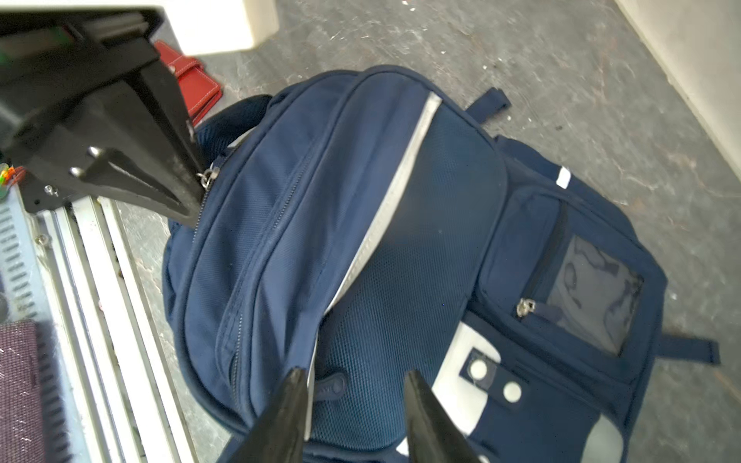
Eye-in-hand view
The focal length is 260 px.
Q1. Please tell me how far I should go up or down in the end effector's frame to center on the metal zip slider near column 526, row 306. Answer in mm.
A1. Down 62 millimeters.

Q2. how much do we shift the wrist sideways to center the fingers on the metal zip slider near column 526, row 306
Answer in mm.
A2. Right 145 millimeters.

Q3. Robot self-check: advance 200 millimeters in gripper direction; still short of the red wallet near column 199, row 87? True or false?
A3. True.

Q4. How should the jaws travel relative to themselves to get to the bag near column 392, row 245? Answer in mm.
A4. Right 26 millimeters, up 3 millimeters, forward 87 millimeters.

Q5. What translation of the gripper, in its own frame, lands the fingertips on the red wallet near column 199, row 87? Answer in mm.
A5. Left 187 millimeters, up 92 millimeters, forward 299 millimeters.

